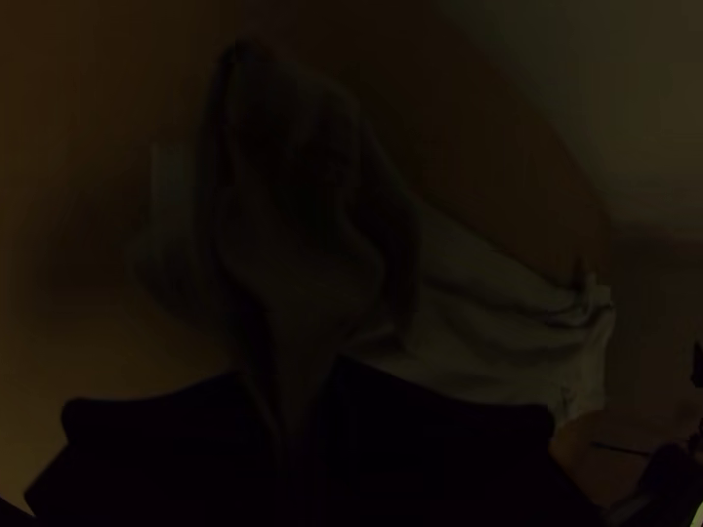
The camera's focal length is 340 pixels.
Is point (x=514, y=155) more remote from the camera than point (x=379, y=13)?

yes

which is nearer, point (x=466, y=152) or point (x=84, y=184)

point (x=84, y=184)

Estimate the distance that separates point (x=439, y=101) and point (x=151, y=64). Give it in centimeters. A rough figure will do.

16 cm

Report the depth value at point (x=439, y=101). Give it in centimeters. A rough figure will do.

19 cm

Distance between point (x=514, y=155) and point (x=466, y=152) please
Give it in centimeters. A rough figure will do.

10 cm

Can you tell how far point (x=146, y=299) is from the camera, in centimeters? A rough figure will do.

9 cm

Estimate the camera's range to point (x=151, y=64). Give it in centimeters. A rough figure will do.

9 cm

